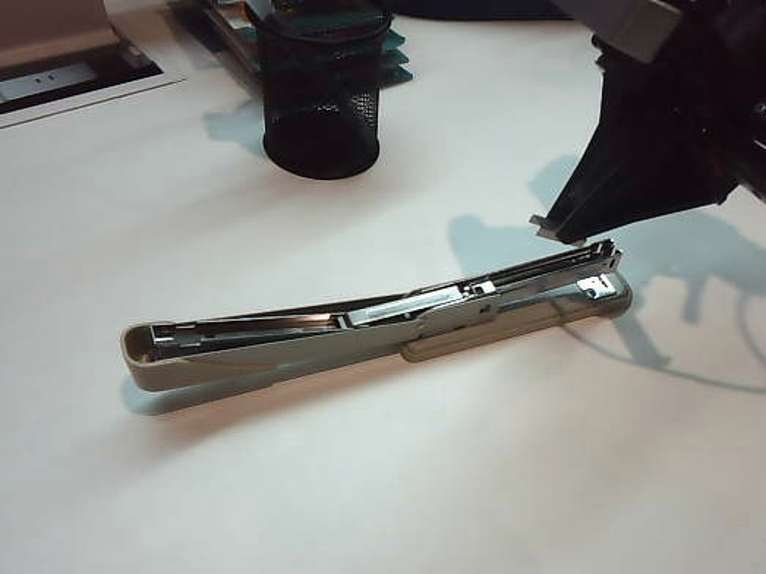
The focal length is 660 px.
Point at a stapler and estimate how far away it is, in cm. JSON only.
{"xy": [372, 315], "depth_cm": 35.6}
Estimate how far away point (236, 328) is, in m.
0.327
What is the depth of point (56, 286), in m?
0.376
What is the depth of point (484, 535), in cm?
31.6
